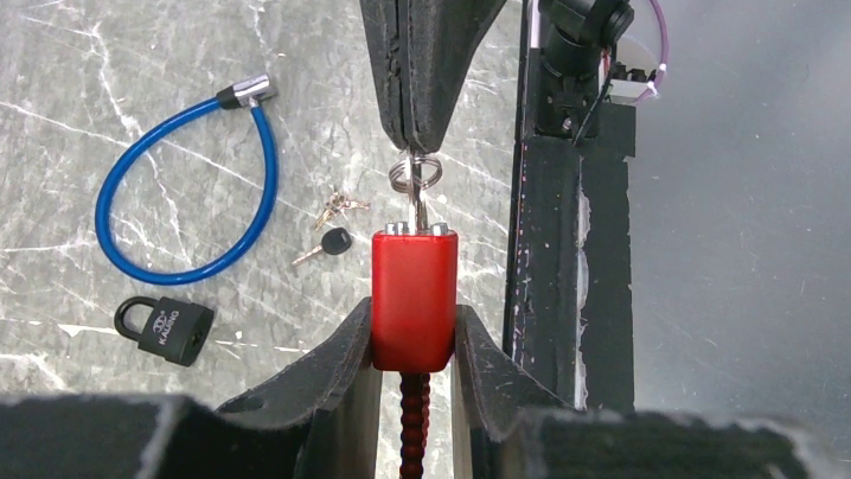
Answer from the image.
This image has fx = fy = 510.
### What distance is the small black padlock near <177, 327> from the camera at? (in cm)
I'd say 46.8 cm.

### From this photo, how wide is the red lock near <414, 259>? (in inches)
It measures about 0.7 in.

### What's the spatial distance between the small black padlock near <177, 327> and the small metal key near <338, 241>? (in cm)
Looks like 16.9 cm.

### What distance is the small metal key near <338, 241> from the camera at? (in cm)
Depth: 52.3 cm.

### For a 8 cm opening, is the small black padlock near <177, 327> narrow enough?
Yes.

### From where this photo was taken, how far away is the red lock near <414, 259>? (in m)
It's 0.110 m away.

